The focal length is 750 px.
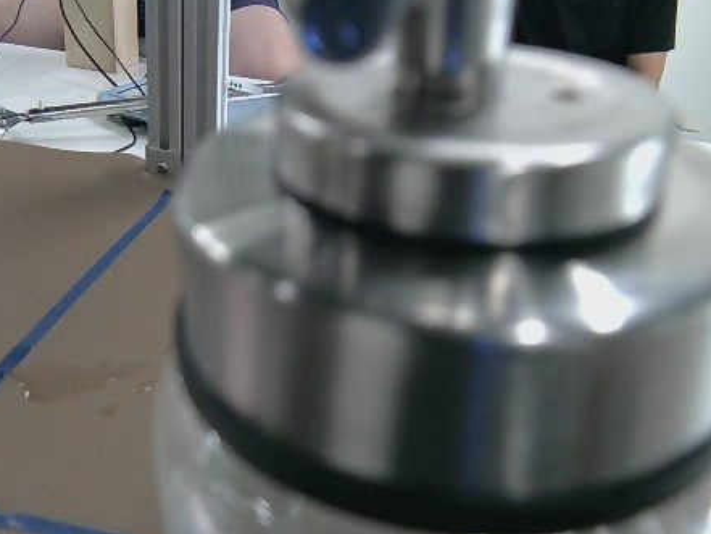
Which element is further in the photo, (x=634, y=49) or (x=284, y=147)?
(x=634, y=49)

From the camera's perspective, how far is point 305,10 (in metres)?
0.20

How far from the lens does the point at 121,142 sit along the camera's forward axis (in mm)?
972

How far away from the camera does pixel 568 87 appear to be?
386 mm

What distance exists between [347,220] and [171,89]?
36.5cm

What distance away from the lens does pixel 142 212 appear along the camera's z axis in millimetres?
588

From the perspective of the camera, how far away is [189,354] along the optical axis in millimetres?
306

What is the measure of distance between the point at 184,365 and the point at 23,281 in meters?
0.23

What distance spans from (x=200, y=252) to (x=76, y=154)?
17.36 inches

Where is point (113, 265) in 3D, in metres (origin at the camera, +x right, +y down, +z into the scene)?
(-0.168, -0.001, 0.512)

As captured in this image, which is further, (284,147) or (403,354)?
(284,147)

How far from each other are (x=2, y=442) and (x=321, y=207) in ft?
0.65

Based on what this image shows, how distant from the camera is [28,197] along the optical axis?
587mm

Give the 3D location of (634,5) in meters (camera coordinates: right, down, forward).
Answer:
(0.632, -0.593, 1.711)

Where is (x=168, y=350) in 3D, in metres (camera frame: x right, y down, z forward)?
(-0.110, 0.049, 0.435)

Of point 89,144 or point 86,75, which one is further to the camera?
point 86,75

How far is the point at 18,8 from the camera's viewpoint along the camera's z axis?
1388 mm

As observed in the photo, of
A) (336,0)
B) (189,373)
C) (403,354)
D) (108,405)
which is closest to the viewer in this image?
(336,0)

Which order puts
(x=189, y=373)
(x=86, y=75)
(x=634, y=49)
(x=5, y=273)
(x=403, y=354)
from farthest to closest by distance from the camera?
(x=634, y=49) → (x=86, y=75) → (x=5, y=273) → (x=189, y=373) → (x=403, y=354)

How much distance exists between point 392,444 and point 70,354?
24.1cm

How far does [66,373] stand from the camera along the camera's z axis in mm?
405

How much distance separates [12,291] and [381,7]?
0.36 metres

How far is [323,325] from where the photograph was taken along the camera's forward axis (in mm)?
254
